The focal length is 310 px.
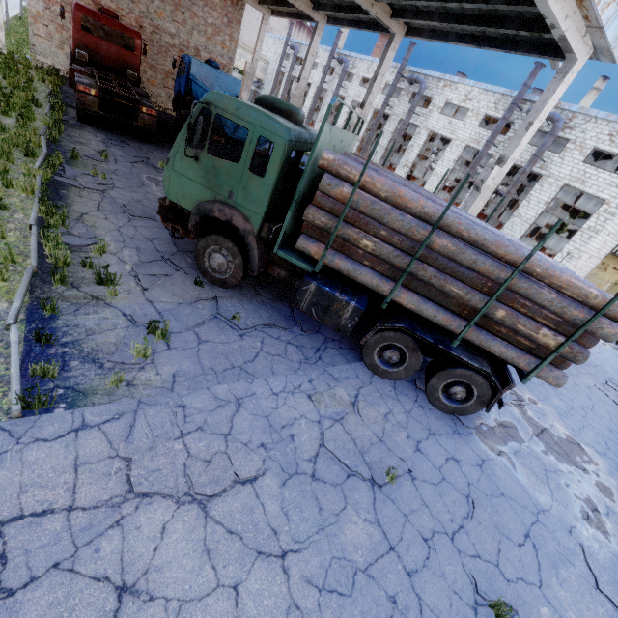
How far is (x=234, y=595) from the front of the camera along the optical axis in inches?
123

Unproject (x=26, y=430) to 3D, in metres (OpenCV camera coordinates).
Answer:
(-3.23, 1.39, 3.54)

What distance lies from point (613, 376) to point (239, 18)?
2906cm

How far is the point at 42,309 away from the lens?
4.89 metres

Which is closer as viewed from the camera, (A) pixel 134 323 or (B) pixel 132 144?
(A) pixel 134 323

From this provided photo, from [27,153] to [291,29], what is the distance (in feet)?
180

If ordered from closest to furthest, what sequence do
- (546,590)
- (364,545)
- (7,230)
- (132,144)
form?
(364,545), (546,590), (7,230), (132,144)

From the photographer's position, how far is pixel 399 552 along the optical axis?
409 centimetres

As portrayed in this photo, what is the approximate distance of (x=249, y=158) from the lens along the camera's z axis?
5.70 metres

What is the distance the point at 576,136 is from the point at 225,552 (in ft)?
101

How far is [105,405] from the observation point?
411cm

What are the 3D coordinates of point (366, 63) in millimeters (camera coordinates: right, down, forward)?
(6856, -29327, 36875)

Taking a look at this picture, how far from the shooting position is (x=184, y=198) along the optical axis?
6.43 metres

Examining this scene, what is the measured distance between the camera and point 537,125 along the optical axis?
28.2 feet

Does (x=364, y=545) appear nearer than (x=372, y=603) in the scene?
No

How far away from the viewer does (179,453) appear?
399cm

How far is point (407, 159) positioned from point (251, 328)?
107 feet

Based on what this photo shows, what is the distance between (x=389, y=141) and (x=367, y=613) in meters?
39.0

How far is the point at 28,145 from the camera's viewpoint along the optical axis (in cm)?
841

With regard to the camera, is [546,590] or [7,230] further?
[7,230]

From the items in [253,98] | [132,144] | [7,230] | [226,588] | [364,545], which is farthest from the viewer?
[253,98]

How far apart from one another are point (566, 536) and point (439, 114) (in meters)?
34.2

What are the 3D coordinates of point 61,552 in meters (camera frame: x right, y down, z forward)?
(-2.31, 2.27, 2.88)
